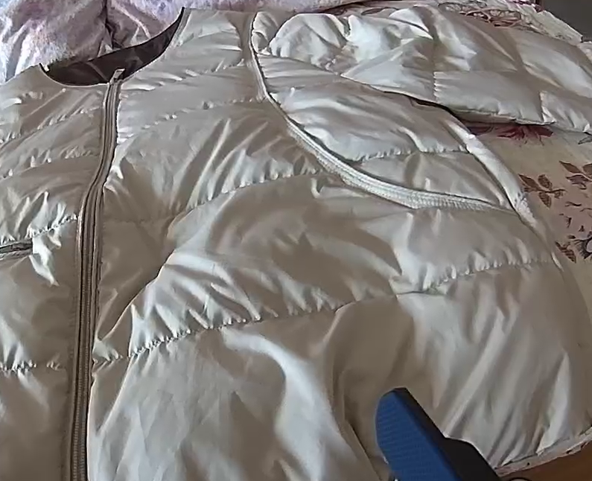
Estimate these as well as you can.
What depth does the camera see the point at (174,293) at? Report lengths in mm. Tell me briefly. I'd estimate 230 mm.
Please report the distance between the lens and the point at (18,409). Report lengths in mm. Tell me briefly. 181 mm.
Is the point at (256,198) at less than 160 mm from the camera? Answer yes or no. No
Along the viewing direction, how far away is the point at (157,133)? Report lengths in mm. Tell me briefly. Estimated at 331 mm.
